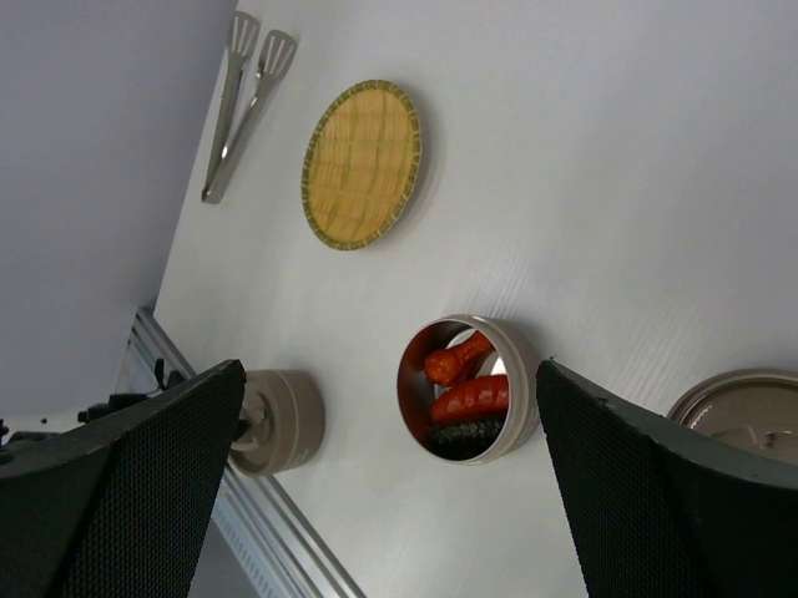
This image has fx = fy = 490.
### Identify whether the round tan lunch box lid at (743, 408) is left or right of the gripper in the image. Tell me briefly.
Pretty sure it's right.

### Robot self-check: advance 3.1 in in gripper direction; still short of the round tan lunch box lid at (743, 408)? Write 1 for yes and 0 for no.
0

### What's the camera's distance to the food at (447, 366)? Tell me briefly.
Around 15.7 in.

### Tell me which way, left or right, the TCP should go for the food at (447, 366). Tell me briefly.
Looks like right.

